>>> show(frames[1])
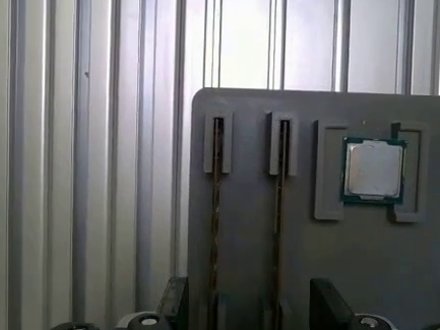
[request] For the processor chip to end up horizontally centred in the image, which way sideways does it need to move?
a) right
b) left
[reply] b)
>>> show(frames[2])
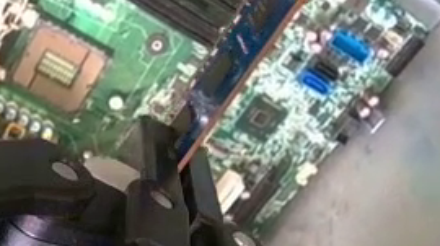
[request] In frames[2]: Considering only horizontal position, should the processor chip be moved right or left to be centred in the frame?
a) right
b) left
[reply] a)
